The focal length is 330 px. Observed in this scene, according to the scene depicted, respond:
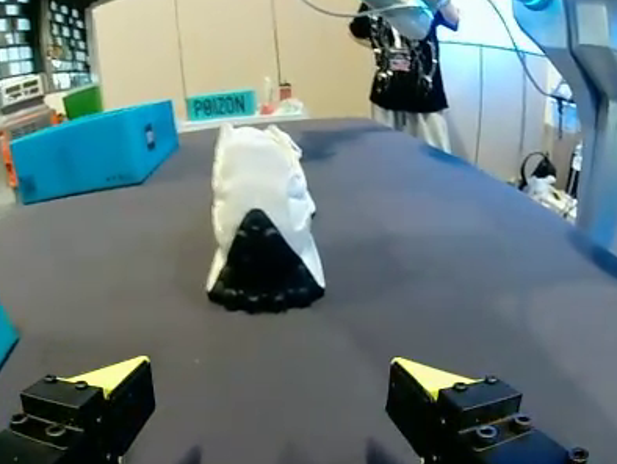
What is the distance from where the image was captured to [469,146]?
248.6cm

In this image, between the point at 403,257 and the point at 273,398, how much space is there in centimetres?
18.5

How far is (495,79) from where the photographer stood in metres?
2.21

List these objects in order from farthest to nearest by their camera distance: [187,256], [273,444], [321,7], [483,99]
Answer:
1. [483,99]
2. [321,7]
3. [187,256]
4. [273,444]

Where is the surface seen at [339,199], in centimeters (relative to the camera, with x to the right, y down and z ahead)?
(4.1, -4.2, 43.7)

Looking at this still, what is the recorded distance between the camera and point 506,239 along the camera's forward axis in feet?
1.08

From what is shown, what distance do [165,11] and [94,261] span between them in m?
2.62

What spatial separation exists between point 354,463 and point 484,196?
426mm

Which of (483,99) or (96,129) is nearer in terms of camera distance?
(96,129)

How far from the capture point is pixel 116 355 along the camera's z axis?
7.47 inches

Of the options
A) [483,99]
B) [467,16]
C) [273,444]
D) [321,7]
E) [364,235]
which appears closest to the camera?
[273,444]

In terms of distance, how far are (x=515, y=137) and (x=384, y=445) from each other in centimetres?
306.6

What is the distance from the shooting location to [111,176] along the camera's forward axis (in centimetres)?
53.2

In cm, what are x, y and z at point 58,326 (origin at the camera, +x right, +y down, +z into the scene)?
(-20.5, 7.9, 20.9)

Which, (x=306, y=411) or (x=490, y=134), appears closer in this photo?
(x=306, y=411)

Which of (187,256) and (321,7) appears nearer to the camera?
(187,256)

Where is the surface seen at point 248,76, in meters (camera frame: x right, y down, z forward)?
(-0.431, -1.180, 2.275)

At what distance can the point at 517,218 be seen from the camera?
1.233 feet

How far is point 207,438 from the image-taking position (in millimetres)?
143

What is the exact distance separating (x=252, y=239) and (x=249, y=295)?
0.05 m

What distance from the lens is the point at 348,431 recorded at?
14.8 cm

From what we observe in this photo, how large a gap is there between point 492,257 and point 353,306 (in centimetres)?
16.2

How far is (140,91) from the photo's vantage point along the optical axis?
2.32 metres
